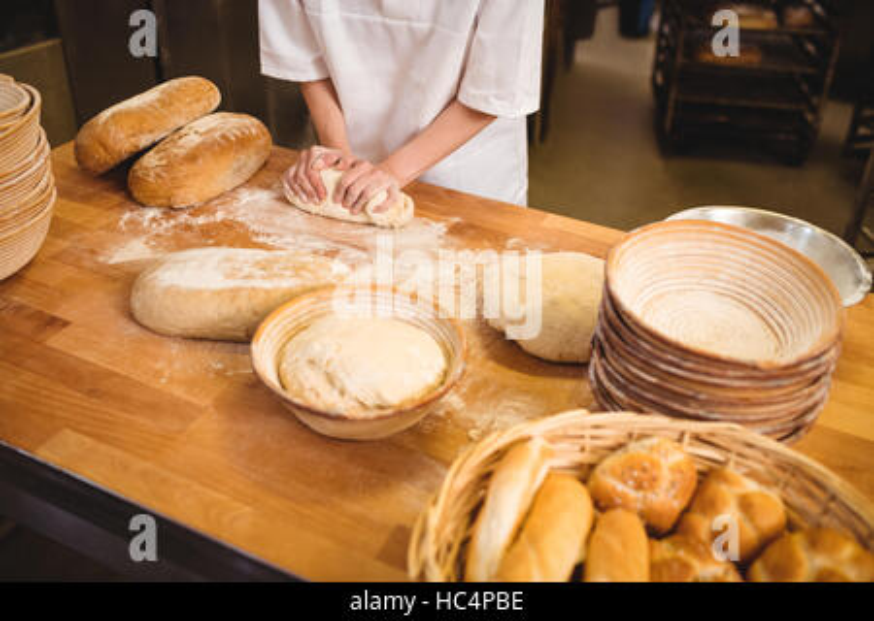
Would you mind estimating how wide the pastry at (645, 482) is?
roughly 3.8 in
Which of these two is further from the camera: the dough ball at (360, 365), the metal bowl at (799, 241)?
the metal bowl
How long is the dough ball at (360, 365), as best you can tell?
roughly 6.6 in
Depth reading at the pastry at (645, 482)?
roughly 36.0 in
